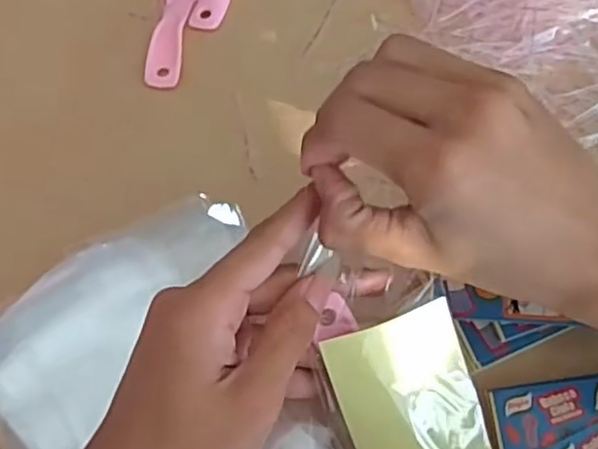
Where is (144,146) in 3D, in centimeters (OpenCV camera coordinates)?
(-8.7, -4.4, 38.9)

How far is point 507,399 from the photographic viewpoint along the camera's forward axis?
31.5 centimetres

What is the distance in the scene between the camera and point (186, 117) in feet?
1.297

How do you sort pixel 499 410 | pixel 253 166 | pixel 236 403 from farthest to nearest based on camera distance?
pixel 253 166 → pixel 499 410 → pixel 236 403

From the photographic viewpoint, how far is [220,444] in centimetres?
24.1

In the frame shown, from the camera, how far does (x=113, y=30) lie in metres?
0.423

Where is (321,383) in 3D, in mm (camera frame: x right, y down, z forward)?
(10, 70, 293)

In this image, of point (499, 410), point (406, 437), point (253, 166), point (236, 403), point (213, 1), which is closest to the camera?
point (236, 403)

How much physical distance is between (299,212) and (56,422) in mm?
140

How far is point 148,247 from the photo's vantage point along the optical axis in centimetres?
32.6

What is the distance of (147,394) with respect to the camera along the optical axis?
24.5 cm

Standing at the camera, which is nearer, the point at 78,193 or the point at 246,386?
the point at 246,386

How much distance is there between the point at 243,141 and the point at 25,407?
6.97 inches

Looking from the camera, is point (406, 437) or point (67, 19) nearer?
point (406, 437)

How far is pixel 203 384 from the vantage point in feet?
0.791

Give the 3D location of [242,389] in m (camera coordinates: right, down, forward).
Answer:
(-0.020, 0.061, 0.247)

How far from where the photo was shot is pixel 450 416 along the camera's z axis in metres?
0.287

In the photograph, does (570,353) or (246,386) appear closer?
(246,386)

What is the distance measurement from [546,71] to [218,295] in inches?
9.88

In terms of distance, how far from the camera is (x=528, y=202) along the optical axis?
0.222 m

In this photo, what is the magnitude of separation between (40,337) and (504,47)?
0.296 metres

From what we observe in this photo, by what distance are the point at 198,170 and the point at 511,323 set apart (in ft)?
0.619

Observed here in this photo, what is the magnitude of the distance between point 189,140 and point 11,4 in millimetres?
152
